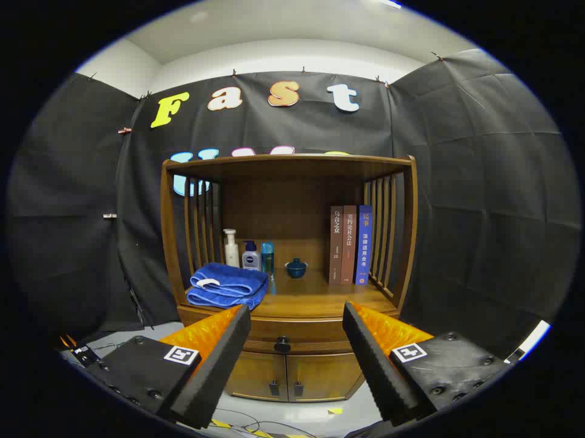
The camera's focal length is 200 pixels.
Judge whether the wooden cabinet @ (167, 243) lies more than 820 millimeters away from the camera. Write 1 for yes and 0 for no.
0

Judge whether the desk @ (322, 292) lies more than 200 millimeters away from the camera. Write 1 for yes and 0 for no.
1

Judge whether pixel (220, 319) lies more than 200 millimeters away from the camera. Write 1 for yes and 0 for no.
0

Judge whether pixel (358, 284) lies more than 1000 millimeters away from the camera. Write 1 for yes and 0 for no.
0

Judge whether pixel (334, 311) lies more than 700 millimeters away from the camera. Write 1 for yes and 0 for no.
0

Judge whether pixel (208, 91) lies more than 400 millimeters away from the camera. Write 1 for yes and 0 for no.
1

